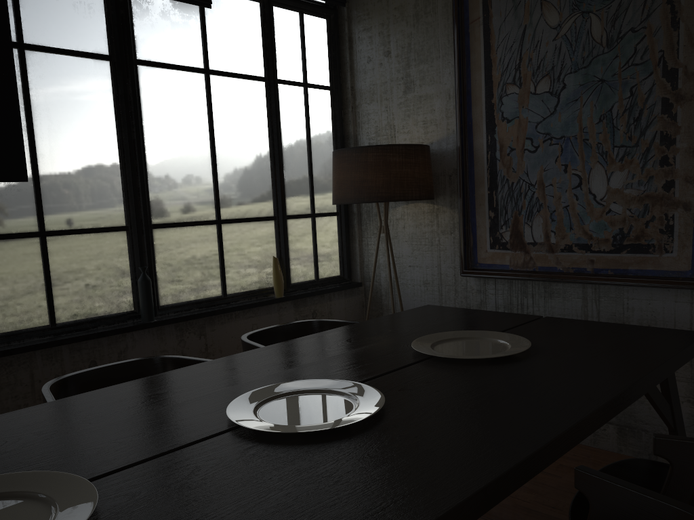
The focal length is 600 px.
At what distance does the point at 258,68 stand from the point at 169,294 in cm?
180

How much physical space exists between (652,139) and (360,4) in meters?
2.62

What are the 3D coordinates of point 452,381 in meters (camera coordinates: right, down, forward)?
(0.39, 0.38, 2.23)

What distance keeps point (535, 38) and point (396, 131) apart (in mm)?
1302

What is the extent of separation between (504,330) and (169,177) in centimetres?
238

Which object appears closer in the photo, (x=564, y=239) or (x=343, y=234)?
(x=564, y=239)

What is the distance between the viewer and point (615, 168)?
3.59 meters

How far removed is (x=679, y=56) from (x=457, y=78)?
138 cm

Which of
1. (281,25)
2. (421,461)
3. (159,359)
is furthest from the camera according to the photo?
(281,25)

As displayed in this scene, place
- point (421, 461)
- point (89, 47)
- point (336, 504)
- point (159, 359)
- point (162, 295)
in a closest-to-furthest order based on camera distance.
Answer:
point (336, 504) → point (421, 461) → point (159, 359) → point (89, 47) → point (162, 295)

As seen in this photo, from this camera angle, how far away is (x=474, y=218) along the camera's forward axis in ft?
14.1

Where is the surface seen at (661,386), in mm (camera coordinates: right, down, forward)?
(1418, 483, 2712)

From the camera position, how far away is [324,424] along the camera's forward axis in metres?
1.83

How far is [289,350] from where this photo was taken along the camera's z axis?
2850 mm

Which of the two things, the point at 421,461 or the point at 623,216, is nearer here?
the point at 421,461

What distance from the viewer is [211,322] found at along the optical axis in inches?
164

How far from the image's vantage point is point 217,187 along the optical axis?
13.9 ft

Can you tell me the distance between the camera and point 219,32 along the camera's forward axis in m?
4.20

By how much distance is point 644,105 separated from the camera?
3.43m

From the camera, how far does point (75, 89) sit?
11.6ft

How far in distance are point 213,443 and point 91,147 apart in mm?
2526

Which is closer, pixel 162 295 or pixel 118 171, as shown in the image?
pixel 118 171

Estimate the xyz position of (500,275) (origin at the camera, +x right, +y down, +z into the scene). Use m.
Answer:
(1.06, -0.02, 4.14)
